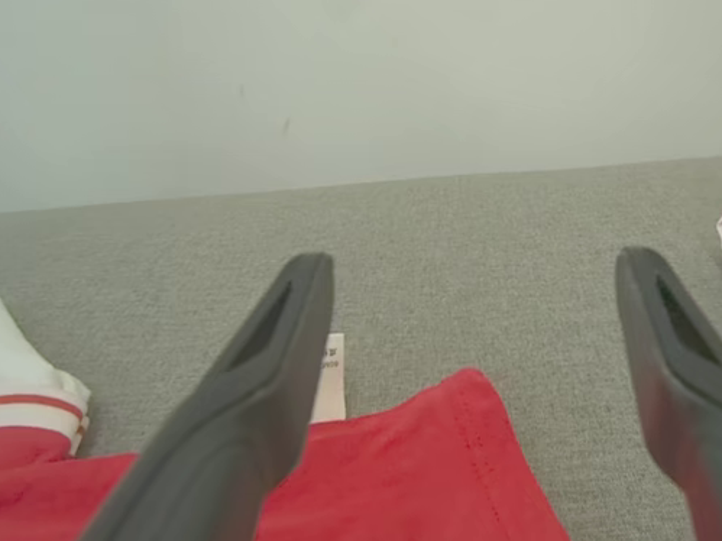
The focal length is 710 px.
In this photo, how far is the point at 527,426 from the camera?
10.34 inches

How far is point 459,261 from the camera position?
373 mm

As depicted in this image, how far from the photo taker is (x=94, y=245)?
1.506 feet

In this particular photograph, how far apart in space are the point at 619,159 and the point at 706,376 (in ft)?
2.004

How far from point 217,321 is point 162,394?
0.167 feet

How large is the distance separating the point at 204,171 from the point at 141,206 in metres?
0.185

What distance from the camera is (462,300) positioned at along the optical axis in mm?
339

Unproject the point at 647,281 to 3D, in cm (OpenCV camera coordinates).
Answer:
(4.1, 0.2, 9.8)

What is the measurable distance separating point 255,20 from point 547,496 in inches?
20.06

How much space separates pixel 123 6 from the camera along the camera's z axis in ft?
2.079

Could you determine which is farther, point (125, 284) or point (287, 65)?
point (287, 65)

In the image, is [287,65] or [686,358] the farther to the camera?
[287,65]

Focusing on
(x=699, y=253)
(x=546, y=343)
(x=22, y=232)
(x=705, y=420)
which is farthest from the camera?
(x=22, y=232)

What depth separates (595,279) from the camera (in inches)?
13.31

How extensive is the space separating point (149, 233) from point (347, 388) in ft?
0.720

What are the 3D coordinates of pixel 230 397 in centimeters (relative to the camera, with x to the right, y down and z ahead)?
(-1.5, 1.5, 8.9)

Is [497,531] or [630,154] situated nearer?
[497,531]

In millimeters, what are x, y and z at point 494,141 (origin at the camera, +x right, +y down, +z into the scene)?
(123, -122, 649)

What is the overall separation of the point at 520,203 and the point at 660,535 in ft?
0.823

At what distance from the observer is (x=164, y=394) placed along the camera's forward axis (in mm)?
314

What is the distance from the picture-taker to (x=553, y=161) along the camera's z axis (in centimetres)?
65.2

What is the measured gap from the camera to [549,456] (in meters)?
0.249

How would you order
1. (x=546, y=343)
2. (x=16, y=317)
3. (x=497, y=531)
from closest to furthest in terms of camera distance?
(x=497, y=531) < (x=546, y=343) < (x=16, y=317)
